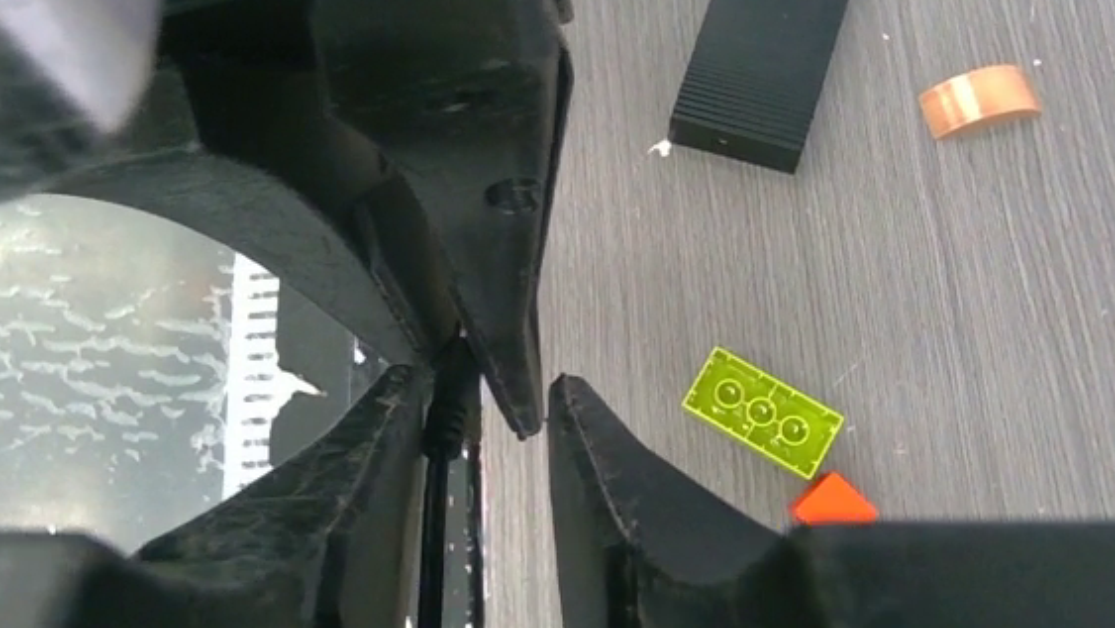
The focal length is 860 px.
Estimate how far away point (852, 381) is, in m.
0.400
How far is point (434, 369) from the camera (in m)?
0.154
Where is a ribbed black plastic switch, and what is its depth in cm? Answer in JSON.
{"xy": [753, 82], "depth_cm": 41.8}
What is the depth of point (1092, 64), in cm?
42.0
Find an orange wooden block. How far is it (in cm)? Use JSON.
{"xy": [834, 492], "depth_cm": 36.8}
